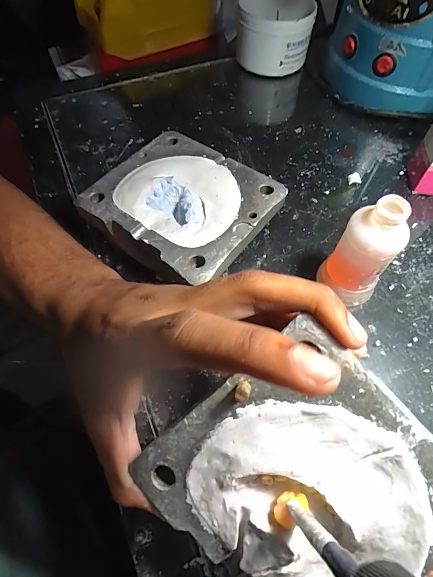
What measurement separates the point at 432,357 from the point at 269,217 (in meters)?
0.16

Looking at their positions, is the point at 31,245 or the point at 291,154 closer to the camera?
the point at 31,245

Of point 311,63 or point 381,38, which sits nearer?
point 381,38

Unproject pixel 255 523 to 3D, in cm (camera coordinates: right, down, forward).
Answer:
(1.7, 10.0, 14.4)

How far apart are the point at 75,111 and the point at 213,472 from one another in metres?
0.40

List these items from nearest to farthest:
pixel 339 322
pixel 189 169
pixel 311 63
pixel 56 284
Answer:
pixel 339 322 < pixel 56 284 < pixel 189 169 < pixel 311 63

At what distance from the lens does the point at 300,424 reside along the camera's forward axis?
14.1 cm

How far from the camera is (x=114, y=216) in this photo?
0.822 ft

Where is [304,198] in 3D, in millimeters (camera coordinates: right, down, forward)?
(84, -86, 316)

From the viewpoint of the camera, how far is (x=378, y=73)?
13.53 inches

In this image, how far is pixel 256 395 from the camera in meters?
0.14

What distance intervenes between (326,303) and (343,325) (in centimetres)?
1.1

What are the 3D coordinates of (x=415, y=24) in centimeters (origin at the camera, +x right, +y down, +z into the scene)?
(18.6, -24.7, 30.7)

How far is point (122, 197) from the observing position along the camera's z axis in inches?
10.18

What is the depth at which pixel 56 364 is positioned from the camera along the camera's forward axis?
1072 mm

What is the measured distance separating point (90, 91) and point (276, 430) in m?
0.43

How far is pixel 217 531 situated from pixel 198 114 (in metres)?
0.39

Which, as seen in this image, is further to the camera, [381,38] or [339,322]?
[381,38]

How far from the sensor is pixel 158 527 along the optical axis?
19.3 centimetres

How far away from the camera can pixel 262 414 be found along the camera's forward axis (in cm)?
14.3

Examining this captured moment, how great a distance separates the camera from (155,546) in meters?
0.19

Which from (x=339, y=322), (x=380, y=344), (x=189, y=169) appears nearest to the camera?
(x=339, y=322)
